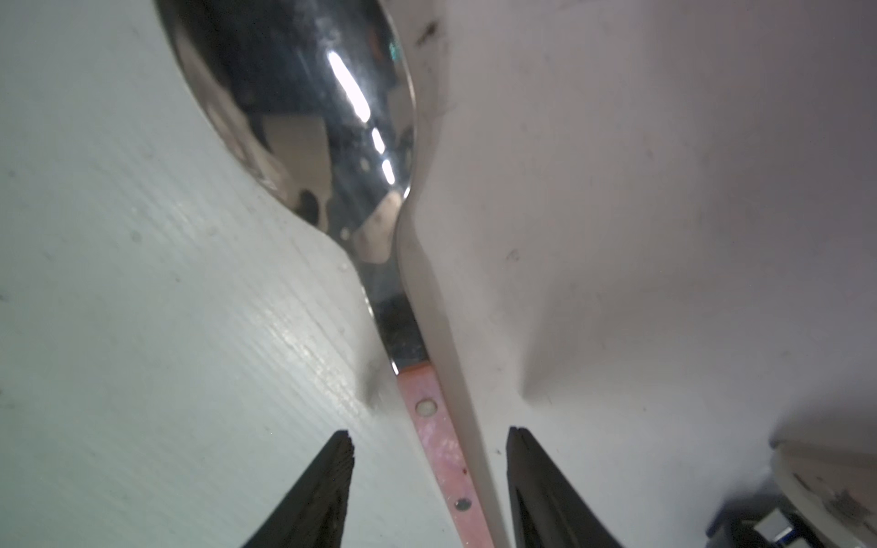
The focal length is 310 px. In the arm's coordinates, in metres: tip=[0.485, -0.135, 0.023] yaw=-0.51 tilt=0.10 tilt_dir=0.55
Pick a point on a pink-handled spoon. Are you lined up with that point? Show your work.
Pink-handled spoon: pixel (374, 247)
Spot straight below the gripper: (434, 427)
Gap right in the picture ≈ -0.014 m
Gap up in the picture ≈ 0.058 m
Picture right, in the arm's axes = (cos(yaw), sin(yaw)) = (cos(-0.51), sin(-0.51)) = (0.873, -0.488)
Picture up, in the arm's axes = (-sin(yaw), cos(yaw)) = (0.488, 0.873)
Move = gap right * picture right + gap up * picture up = -0.014 * (0.873, -0.488) + 0.058 * (0.488, 0.873) = (0.016, 0.057) m
New position = tip + move = (0.485, -0.135) + (0.016, 0.057) = (0.501, -0.078) m
Distance to move = sqrt(0.016^2 + 0.057^2) = 0.059 m
Lined up (within 0.02 m)? 0.059 >= 0.02, so no
